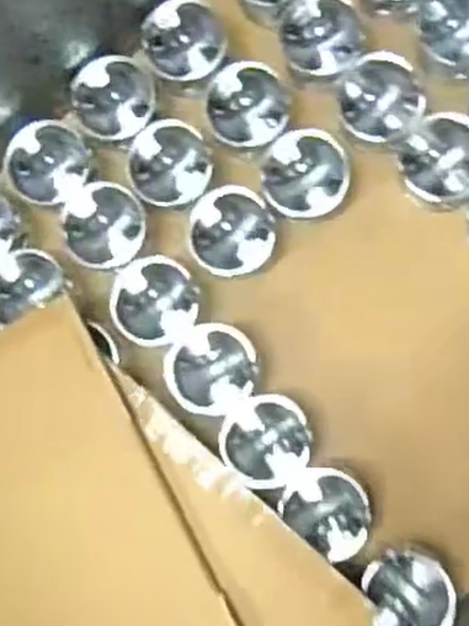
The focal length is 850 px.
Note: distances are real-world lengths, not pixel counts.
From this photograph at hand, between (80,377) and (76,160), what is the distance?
0.24 meters

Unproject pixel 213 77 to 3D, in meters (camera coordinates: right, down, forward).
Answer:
(-0.021, -0.251, 0.894)

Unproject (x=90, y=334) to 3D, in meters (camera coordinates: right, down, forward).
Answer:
(-0.145, 0.021, 0.877)

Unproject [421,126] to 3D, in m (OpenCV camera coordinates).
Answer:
(0.196, -0.195, 0.869)

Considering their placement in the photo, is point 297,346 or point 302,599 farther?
point 297,346

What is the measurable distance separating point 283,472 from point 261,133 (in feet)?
1.17

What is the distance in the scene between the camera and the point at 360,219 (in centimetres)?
92.8

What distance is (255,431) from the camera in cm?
90.6

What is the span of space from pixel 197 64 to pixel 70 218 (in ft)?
0.70

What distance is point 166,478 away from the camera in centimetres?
86.2

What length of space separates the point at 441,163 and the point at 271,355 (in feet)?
0.91

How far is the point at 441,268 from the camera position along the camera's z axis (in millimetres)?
929

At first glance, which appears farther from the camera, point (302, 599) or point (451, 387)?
point (451, 387)

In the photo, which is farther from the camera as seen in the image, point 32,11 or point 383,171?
point 383,171

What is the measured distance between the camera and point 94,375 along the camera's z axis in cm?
86.5

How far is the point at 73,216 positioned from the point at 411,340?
0.39m

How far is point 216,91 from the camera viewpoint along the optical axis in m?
0.89

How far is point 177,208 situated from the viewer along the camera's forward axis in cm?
91.9

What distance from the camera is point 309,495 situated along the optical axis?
2.835ft

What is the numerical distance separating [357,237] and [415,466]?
0.26 metres

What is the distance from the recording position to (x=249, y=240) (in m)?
0.89
